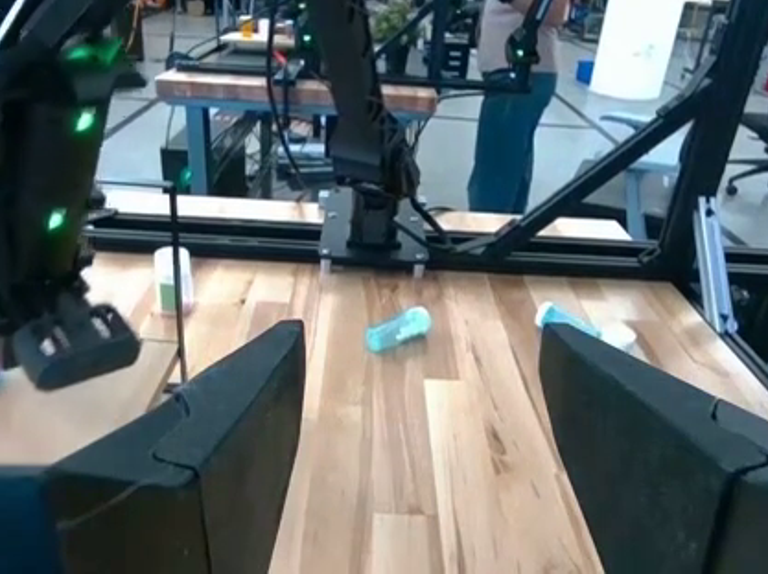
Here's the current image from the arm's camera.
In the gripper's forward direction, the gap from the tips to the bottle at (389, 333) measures 39.8 cm.
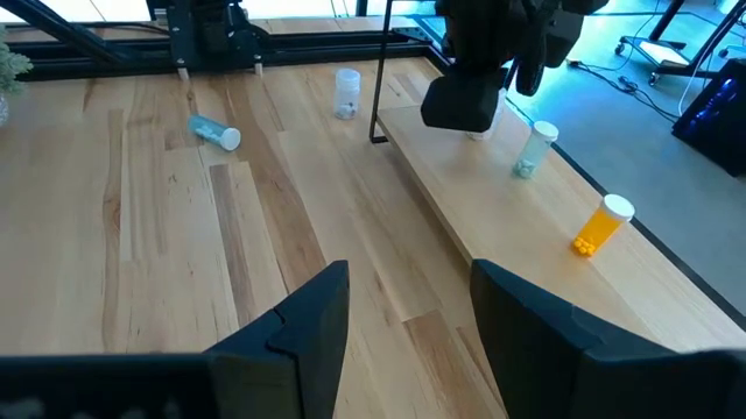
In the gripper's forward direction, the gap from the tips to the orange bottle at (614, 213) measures 20.0 cm.
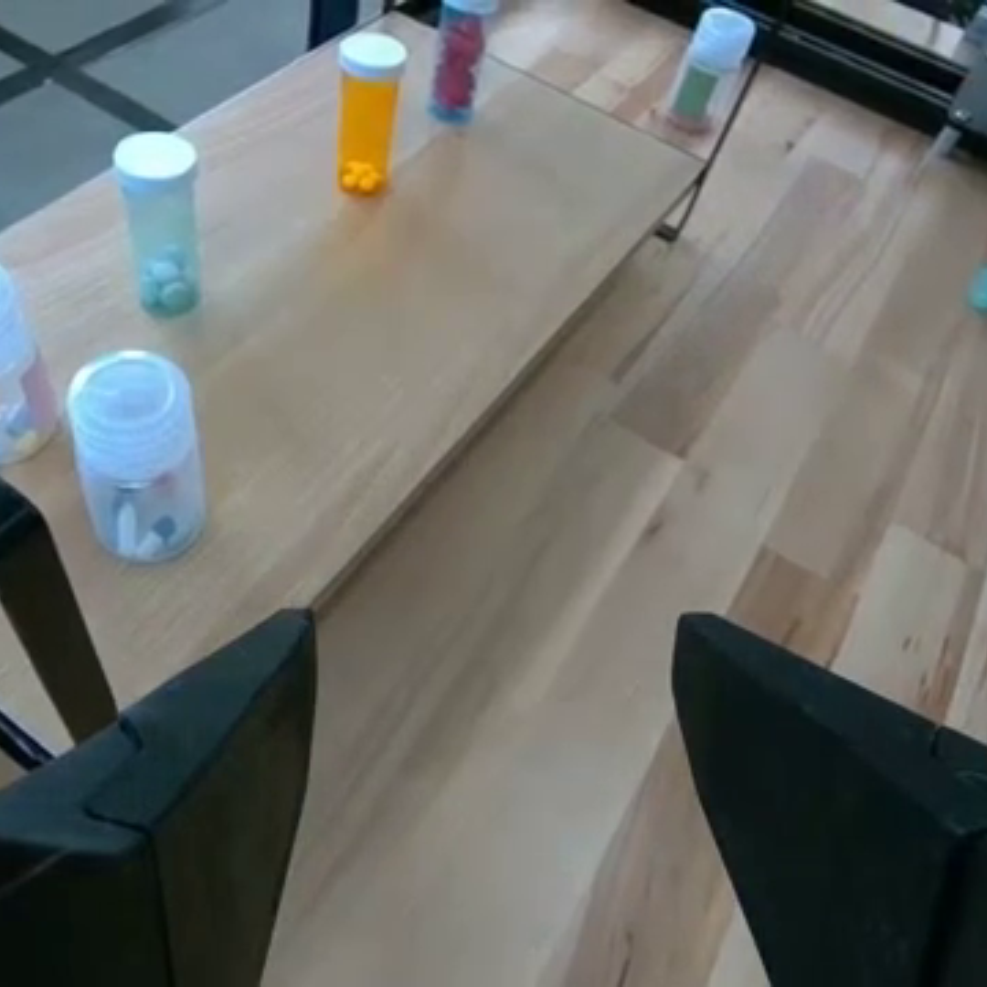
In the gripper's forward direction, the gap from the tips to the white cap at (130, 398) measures 13.8 cm.
